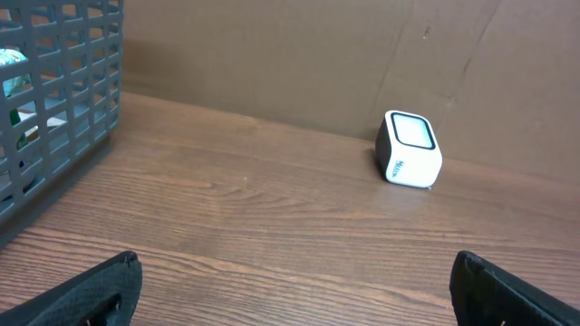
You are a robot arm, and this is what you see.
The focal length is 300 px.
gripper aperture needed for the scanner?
Around 117 mm across.
